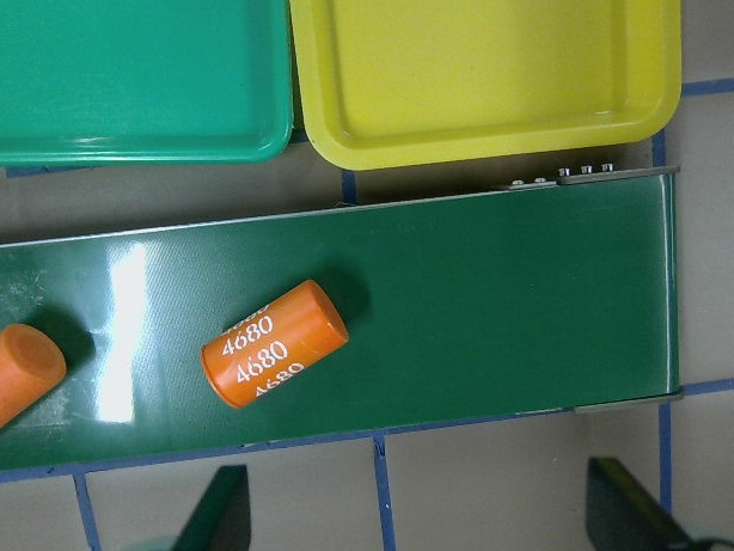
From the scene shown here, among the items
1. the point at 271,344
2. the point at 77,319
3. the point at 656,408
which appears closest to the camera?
the point at 271,344

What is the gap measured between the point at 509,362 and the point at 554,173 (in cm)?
15.1

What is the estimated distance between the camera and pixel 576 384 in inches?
14.88

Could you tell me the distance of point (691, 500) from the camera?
0.48 meters

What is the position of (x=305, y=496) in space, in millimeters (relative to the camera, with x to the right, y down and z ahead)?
(-51, 184, 463)

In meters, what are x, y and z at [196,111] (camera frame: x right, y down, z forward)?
(-0.123, -0.118, 0.403)

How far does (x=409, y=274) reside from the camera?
14.32 inches

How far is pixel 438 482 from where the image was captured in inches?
18.30

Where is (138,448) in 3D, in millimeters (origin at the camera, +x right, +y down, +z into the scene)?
(-156, 118, 381)

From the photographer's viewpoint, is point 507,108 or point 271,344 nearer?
point 271,344

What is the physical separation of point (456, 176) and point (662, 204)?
142mm

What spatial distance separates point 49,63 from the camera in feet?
1.29

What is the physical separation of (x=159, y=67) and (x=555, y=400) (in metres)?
0.36

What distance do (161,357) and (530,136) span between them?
293 mm

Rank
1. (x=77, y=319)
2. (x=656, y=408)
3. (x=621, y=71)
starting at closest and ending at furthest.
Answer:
1. (x=77, y=319)
2. (x=621, y=71)
3. (x=656, y=408)

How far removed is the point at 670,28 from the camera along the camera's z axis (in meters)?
0.38

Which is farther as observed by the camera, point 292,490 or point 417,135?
point 292,490

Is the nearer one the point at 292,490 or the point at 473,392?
the point at 473,392

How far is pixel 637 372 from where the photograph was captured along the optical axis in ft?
1.24

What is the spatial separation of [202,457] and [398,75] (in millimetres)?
335

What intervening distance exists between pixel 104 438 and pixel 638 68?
0.45 m

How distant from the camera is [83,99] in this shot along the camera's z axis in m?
0.40

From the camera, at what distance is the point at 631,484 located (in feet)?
0.42
